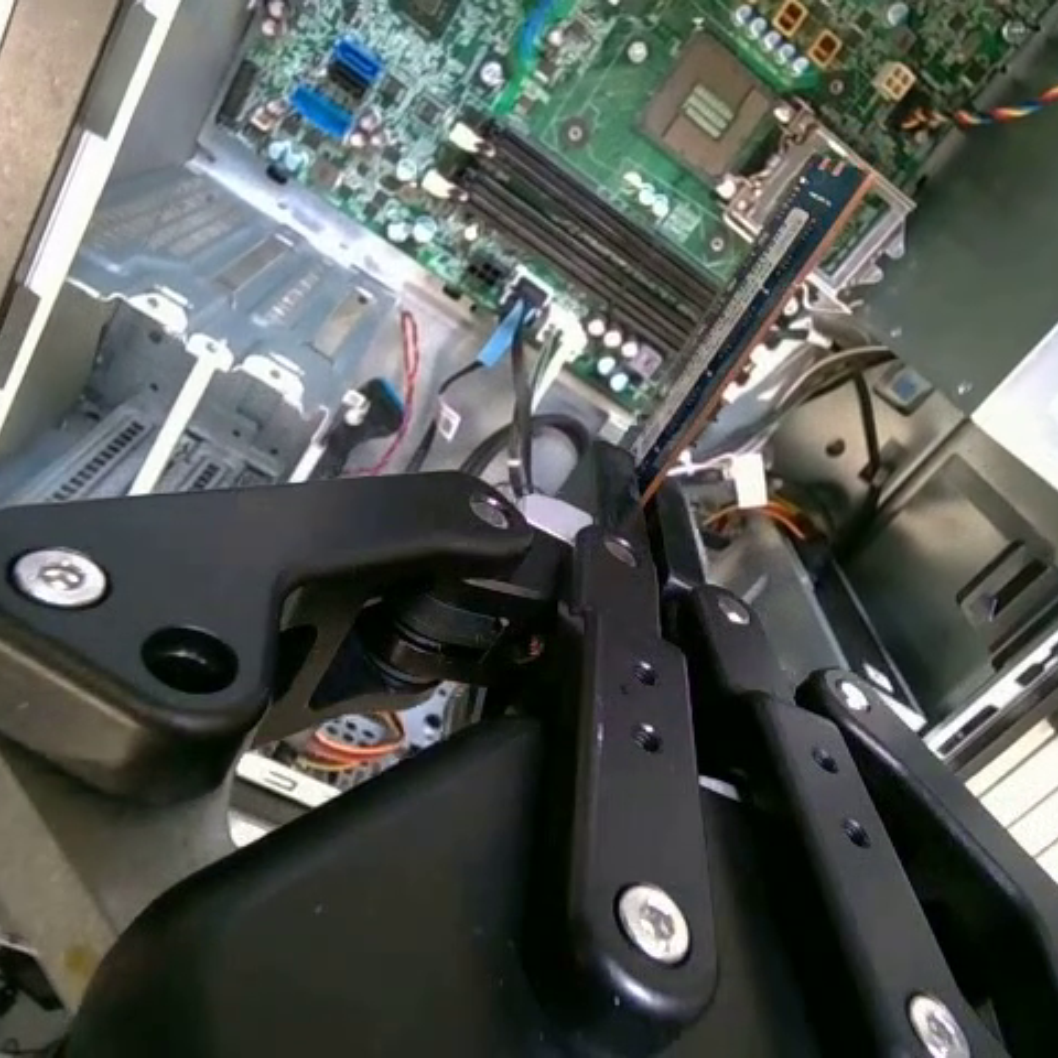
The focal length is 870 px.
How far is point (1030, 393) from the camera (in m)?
0.262
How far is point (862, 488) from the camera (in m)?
0.444
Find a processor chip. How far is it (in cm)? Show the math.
Pixel: (708, 111)
Edge pixels: (668, 78), (753, 140)
Apparent span = √((753 - 668)² + (140 - 78)²) = 105 px
Physical span ≈ 4.2 cm
Depth = focal length · physical span / apparent span = 870 · 4.2 / 105 = 34.8 cm
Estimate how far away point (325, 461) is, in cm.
33.4
